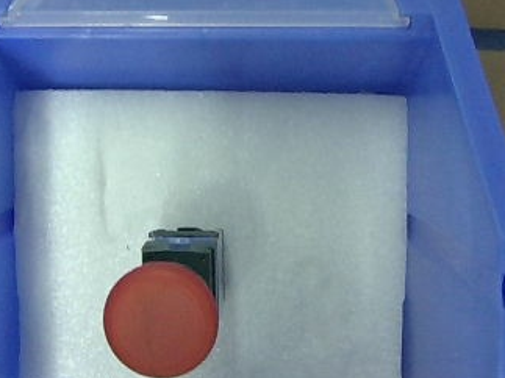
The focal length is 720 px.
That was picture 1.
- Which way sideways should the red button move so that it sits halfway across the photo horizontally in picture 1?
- right
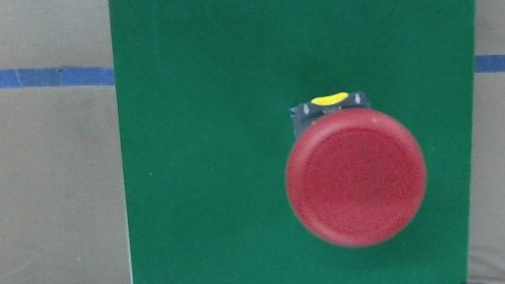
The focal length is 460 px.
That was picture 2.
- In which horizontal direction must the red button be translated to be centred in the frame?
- left
